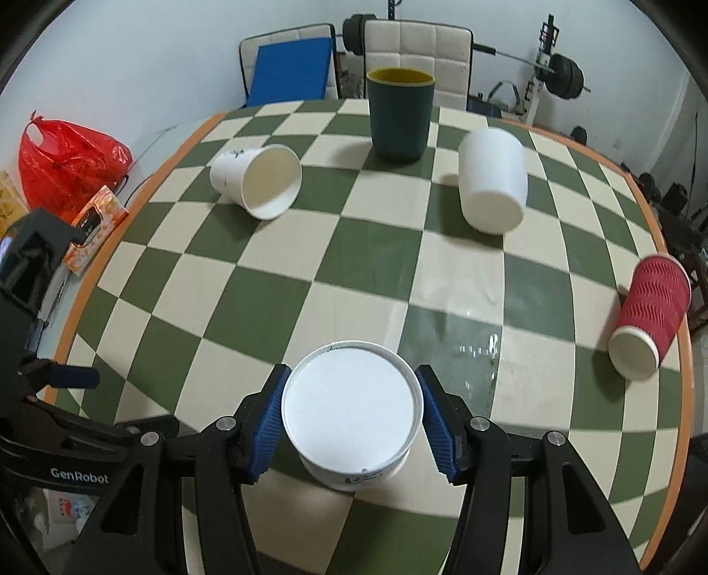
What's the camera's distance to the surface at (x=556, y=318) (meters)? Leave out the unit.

0.178

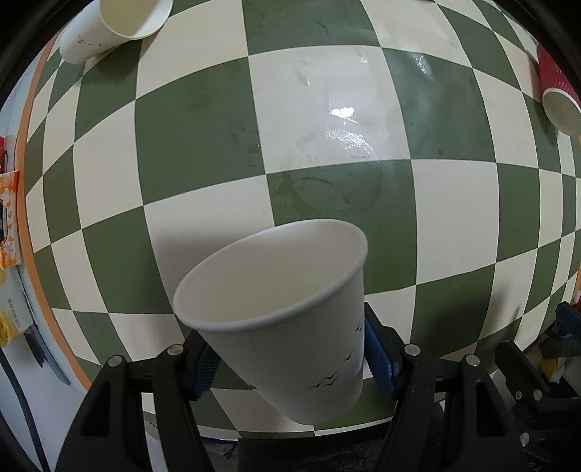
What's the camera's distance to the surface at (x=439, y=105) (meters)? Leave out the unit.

0.098

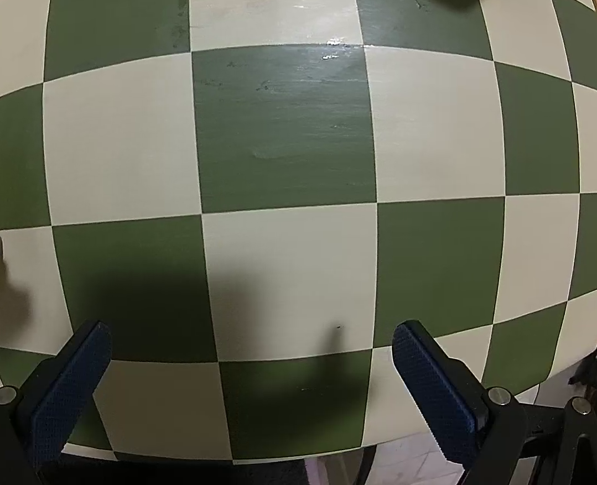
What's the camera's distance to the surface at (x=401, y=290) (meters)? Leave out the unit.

0.202

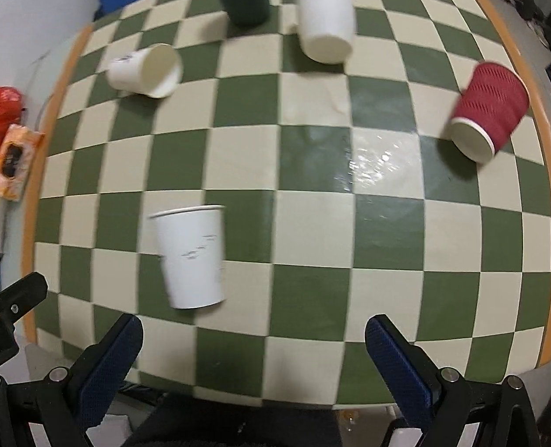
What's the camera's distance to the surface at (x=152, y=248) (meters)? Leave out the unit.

0.353

